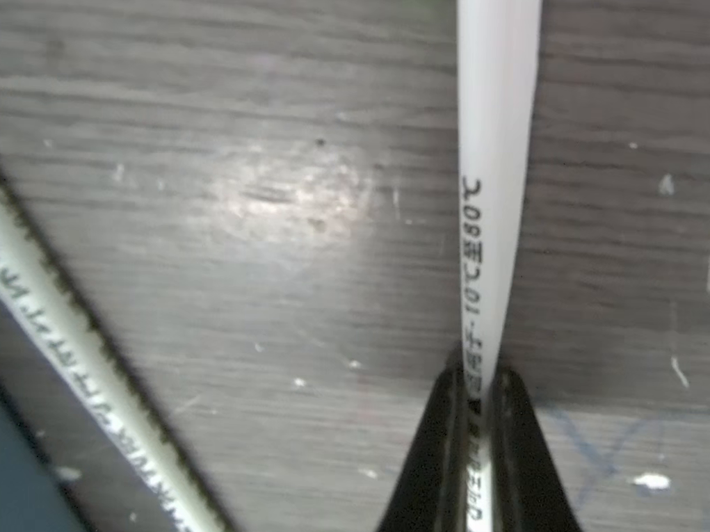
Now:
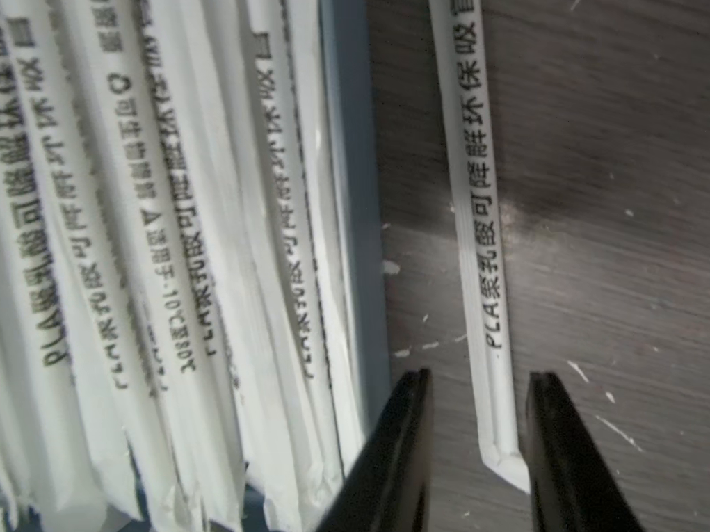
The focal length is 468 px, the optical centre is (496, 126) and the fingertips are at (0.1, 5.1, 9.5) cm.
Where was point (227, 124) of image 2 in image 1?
out of view
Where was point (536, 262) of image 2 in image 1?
[222, 447]
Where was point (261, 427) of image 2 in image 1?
out of view
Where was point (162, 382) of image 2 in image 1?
out of view
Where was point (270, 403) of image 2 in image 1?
out of view
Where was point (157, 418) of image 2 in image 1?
out of view
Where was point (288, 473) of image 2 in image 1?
out of view
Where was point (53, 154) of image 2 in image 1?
out of view
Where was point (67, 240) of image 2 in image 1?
out of view
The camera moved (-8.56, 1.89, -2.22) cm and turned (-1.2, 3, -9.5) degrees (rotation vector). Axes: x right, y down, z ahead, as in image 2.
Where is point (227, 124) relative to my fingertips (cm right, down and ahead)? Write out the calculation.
In image 1: out of view, so can't triangulate
Estimated depth: about 10.2 cm
Right of the camera = (x - centre x) * depth / focal length = (227 - 496) * 10.2 / 468 = -5.9 cm
Down from the camera = (y - centre y) * depth / focal length = (124 - 126) * 10.2 / 468 = 0.0 cm
From the fingertips = (right, down, depth) - fingertips = (-5.9, 0.0, 10.2) - (0.1, 5.1, 9.5) = (-6.0, -5.1, 0.7) cm
Between the fingers? no
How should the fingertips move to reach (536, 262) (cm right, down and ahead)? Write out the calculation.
In image 1: (222, 447)
Lens distortion: small
With the camera's turn undone = (222, 447) rotated by (1.2, -3, 9.5) degrees = (142, 391)
Disparity in x = 142 - 536 = -394 px
Pixels from centre = 142 - 496 = -354 px
Depth = (focal length * move right - pixels from centre * move ahead) / disparity = (468 * (-8.56) - (-354) * (-2.22)) / (-394) = (-4006.08 - 785.88) / (-394) = -4791.96 / (-394) = 12.2 cm
Right of the camera: about 1.0 cm
Down from the camera: about 3.3 cm
From the fingertips = (right, down, depth) - fingertips = (1.0, 3.3, 12.2) - (0.1, 5.1, 9.5) = (0.9, -1.8, 2.7) cm
Between the fingers? no
